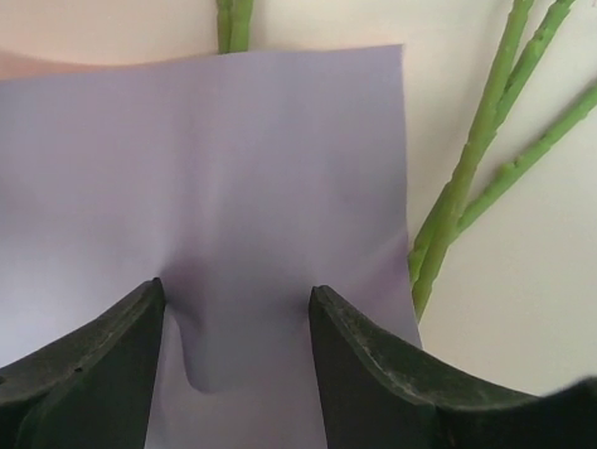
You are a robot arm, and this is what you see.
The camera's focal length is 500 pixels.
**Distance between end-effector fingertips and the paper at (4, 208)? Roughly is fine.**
7 cm

